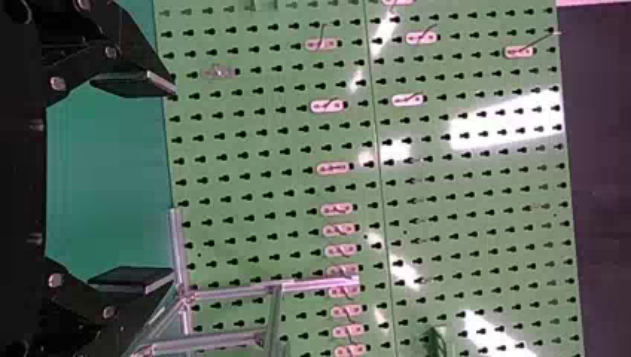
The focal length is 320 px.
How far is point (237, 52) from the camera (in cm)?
77.0
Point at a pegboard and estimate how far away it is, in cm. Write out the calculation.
Pixel: (438, 176)
Opposite edges: (171, 178), (569, 178)
Size in the image = 569 - 171 = 398 px
Physical size ≈ 99.2 cm
Depth = focal length * physical size / size in the image = 320 * 99.2 / 398 = 79.8 cm
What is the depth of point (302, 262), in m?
0.773
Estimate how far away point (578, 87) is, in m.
0.885
